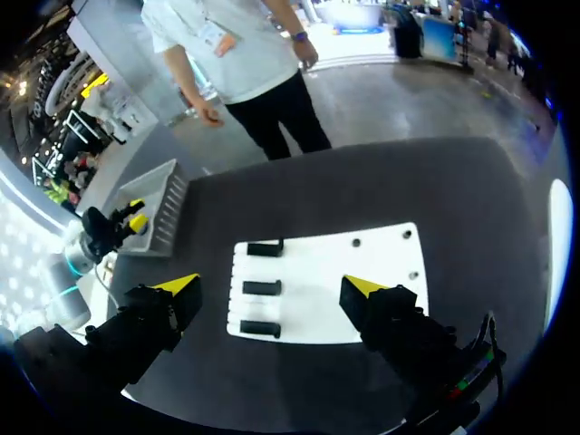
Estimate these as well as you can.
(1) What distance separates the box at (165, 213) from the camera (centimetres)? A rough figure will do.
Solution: 37 cm
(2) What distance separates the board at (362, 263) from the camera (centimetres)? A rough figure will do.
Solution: 24 cm
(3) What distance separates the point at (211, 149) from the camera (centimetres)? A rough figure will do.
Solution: 189 cm
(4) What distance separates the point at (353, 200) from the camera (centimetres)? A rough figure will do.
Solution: 30 cm
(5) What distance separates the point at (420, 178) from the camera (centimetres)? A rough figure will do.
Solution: 27 cm
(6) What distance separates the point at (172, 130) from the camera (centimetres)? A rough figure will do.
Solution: 280 cm
